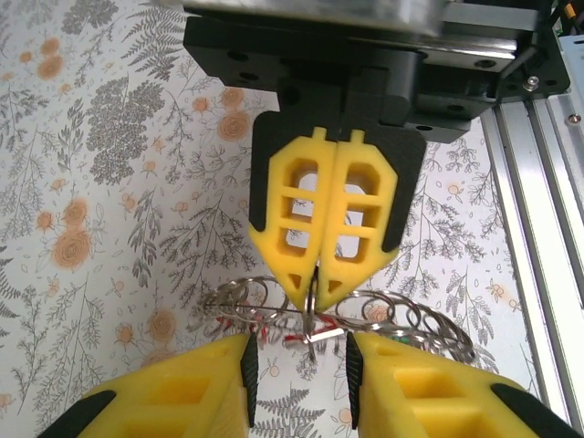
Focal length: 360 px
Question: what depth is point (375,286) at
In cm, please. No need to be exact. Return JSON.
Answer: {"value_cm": 31}

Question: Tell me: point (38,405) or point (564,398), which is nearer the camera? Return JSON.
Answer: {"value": "point (564,398)"}

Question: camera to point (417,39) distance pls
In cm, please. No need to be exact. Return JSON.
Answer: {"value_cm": 11}

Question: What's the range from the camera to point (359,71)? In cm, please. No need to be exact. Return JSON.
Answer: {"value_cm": 10}

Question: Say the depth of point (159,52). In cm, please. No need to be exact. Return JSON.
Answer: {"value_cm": 46}

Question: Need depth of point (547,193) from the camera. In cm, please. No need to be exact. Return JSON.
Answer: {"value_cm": 31}

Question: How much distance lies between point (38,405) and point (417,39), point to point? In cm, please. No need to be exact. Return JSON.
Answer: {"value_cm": 42}

